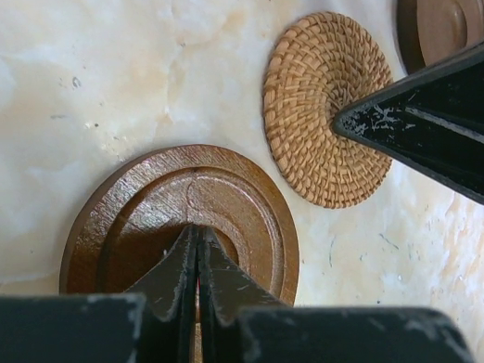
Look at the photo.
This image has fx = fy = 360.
The side of the gripper that the woven coaster @ x=327, y=63 is on is the right.
Relative to the end effector, the wooden coaster @ x=132, y=220 falls on the left.
Relative to the camera, the woven coaster @ x=327, y=63 sits at a depth of 19.2 cm.
